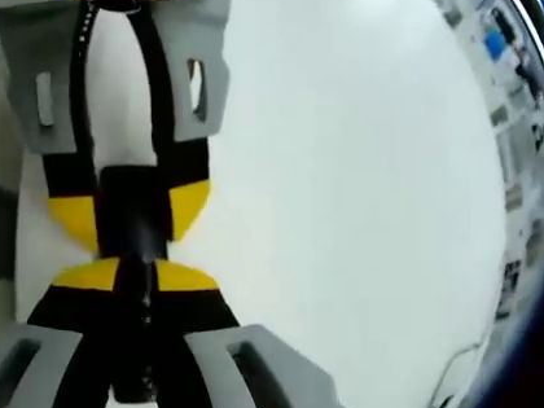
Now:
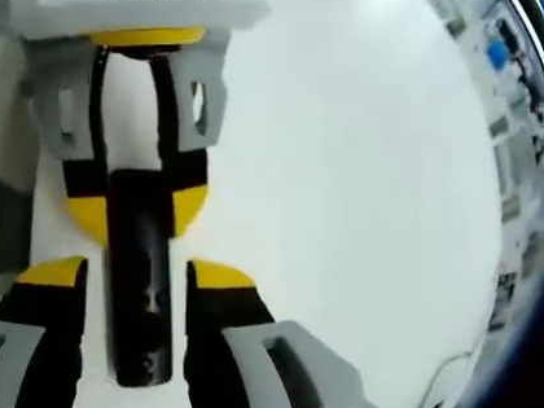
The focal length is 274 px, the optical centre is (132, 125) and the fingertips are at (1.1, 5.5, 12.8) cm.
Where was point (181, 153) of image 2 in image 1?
[178, 143]
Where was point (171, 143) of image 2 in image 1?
[167, 132]
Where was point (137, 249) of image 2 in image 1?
[132, 254]
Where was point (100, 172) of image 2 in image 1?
[87, 170]
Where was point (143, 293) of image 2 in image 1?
[141, 302]
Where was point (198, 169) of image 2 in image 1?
[199, 162]
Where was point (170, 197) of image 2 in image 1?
[167, 195]
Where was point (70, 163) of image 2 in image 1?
[50, 158]
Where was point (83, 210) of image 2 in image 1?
[69, 212]
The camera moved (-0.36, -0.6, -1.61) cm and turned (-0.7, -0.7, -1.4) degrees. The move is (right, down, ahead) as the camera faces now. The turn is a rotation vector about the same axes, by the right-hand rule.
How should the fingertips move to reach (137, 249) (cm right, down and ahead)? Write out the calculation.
Match in image 1: (132, 254)
Lens distortion: small
Without the rotation = (132, 254) rotated by (0.7, 0.7, 1.4) degrees = (132, 250)
Disparity in x = 132 - 137 = -5 px, too small to triangulate
Depth ≈ 16.0 cm
Right of the camera ≈ 0.3 cm
Down from the camera ≈ 7.8 cm
From the fingertips = (right, down, depth) - fingertips = (0.3, 7.8, 16.0) - (1.1, 5.5, 12.8) = (-0.8, 2.3, 3.2) cm
Between the fingers? no
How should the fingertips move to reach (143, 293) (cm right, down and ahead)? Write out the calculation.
Match in image 1: (141, 302)
Lens distortion: too large to triangulate
Depth ≈ 14.8 cm
Right of the camera ≈ 0.6 cm
Down from the camera ≈ 10.4 cm
From the fingertips = (right, down, depth) - fingertips = (0.6, 10.4, 14.8) - (1.1, 5.5, 12.8) = (-0.5, 4.9, 2.0) cm
Between the fingers? no
